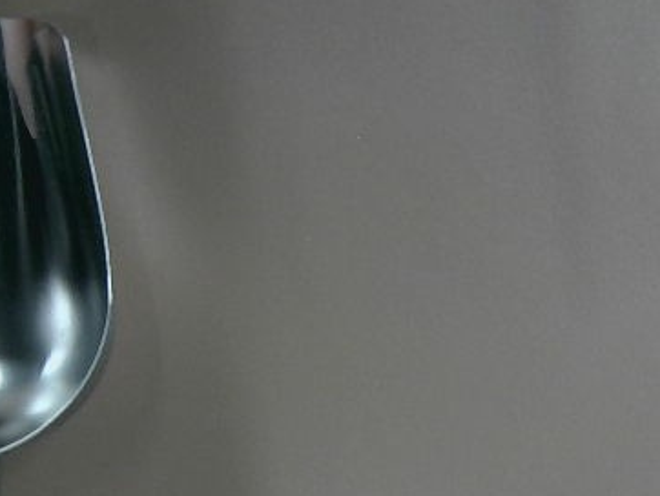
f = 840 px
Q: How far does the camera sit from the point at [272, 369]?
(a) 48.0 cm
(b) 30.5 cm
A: b
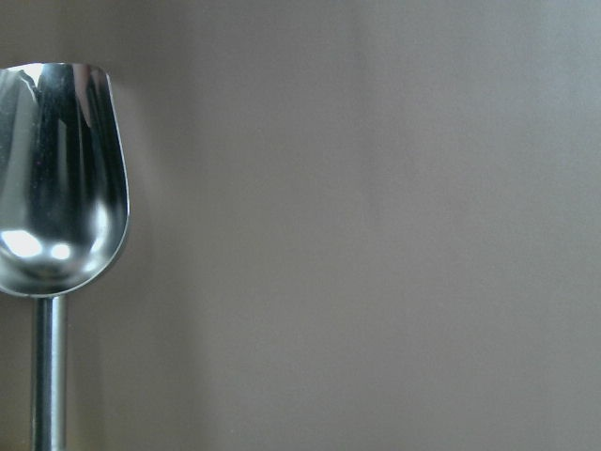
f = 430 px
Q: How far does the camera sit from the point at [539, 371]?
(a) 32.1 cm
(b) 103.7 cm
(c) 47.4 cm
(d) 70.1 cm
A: a
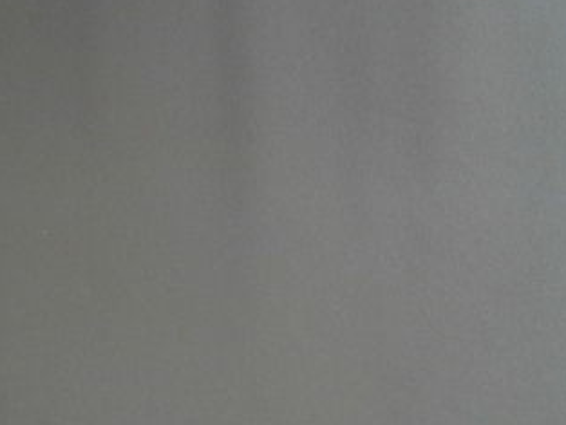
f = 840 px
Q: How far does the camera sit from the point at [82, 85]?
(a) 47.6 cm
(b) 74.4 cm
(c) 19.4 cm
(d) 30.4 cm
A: d
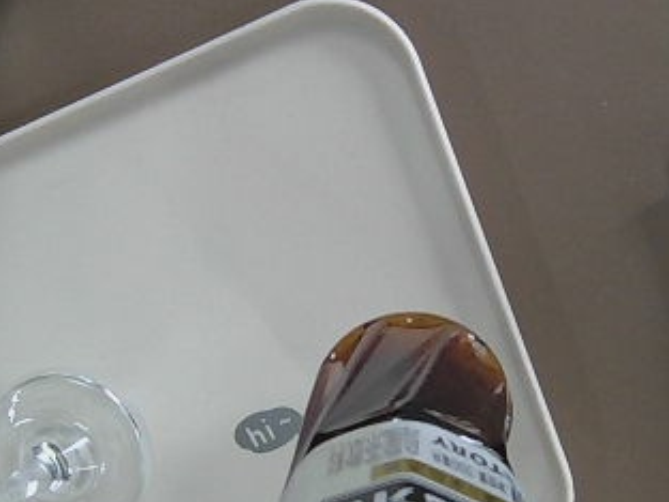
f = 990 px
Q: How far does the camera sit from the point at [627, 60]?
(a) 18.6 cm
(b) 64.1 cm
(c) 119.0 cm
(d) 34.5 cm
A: d
